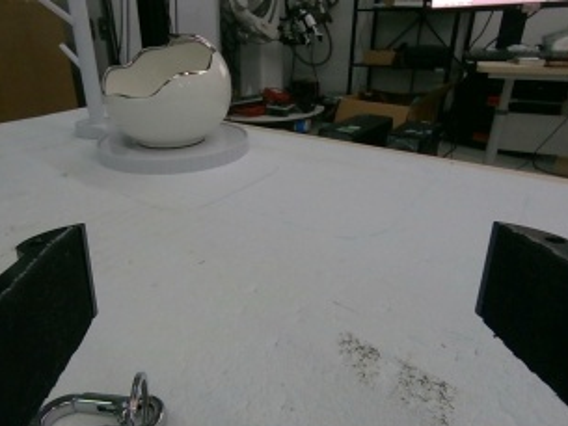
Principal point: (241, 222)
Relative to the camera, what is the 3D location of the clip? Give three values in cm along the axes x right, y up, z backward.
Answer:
(-3.9, -7.0, -15.0)
